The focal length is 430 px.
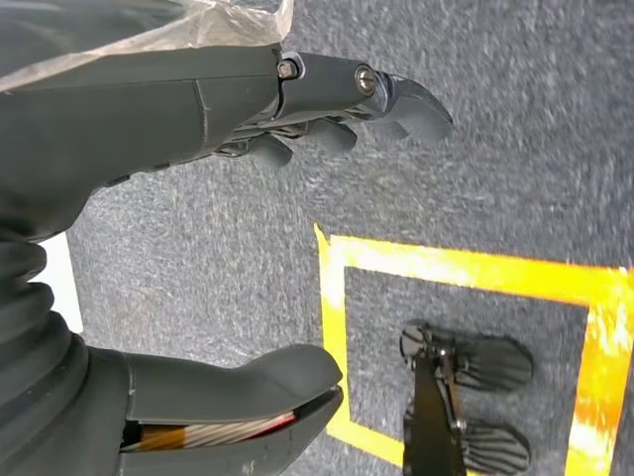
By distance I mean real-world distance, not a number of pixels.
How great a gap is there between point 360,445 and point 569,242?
0.682 m

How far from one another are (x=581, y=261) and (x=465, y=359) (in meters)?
0.263

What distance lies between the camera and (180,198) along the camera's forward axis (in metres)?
1.230

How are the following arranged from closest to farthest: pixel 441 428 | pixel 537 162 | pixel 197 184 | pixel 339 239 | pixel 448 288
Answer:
pixel 441 428 → pixel 537 162 → pixel 448 288 → pixel 339 239 → pixel 197 184

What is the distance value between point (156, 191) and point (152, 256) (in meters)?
0.223

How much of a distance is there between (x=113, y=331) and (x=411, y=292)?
1317 mm

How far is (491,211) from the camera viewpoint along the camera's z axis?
69.8 cm

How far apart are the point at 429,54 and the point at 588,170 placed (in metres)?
0.311

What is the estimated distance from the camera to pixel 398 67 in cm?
74.2

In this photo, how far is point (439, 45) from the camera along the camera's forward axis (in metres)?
0.690

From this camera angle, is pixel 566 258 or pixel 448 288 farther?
pixel 448 288

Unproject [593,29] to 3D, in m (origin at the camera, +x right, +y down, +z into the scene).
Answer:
(0.376, -0.283, 0.560)

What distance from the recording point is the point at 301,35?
0.850 metres

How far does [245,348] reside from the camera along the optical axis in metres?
1.196

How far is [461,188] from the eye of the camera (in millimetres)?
721

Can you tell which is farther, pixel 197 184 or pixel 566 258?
pixel 197 184

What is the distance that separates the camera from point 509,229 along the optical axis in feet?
2.250

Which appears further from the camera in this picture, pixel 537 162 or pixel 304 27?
pixel 304 27

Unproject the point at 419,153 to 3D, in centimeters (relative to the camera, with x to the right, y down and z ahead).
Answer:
(18.3, -15.1, 75.4)

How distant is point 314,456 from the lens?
1116 mm

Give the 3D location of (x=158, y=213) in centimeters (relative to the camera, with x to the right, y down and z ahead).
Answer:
(-47.6, -7.3, 131.3)

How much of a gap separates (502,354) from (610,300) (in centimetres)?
19.4

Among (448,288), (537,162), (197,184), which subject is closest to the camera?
(537,162)
